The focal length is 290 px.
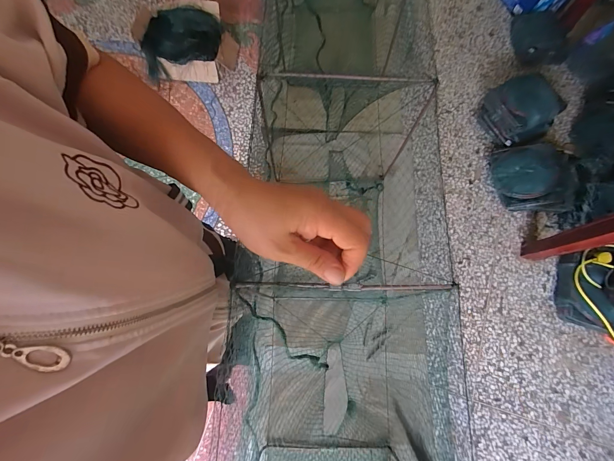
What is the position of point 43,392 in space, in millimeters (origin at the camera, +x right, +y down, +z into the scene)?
(-126, 78, 141)

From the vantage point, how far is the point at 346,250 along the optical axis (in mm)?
218

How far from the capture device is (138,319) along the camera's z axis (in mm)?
181

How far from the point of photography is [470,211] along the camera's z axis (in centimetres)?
125.8

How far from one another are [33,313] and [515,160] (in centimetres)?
151.2

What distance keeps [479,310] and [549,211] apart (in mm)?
538

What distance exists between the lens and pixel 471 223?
1243 millimetres

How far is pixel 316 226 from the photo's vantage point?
0.693 feet

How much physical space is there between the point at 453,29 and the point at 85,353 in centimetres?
201.8

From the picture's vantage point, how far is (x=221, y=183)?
21.5 centimetres

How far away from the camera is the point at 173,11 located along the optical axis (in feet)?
4.291

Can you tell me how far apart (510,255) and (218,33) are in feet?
5.179

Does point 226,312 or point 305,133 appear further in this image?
point 305,133

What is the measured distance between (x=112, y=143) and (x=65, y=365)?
17.1 cm

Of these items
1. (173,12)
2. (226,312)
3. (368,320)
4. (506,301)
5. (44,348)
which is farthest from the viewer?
(173,12)

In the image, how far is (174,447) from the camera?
0.745 ft

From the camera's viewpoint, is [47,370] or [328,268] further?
[328,268]

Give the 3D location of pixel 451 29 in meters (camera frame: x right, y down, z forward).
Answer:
(0.768, -1.068, 1.567)

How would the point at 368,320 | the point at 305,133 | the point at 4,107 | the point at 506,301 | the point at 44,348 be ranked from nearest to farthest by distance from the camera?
1. the point at 44,348
2. the point at 4,107
3. the point at 368,320
4. the point at 305,133
5. the point at 506,301

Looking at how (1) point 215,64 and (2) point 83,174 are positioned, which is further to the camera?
(1) point 215,64

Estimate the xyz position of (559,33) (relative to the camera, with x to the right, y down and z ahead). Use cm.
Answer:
(131.4, -102.5, 153.4)

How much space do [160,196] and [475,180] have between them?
1.361 m

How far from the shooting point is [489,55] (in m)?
1.514
